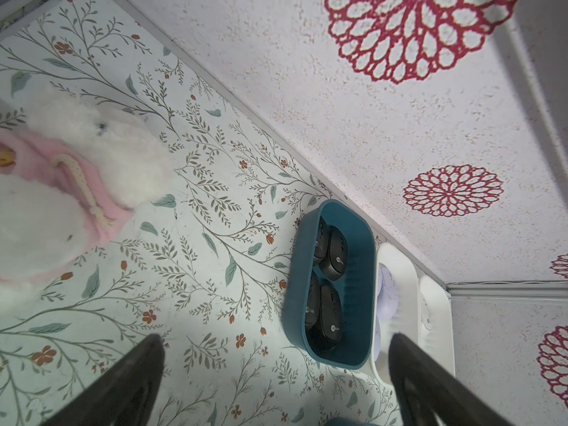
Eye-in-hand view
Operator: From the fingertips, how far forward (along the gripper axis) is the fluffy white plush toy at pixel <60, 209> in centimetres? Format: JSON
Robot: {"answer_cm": 6.1}
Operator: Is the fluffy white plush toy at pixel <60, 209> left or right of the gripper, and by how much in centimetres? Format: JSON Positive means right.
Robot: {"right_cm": -12.7}
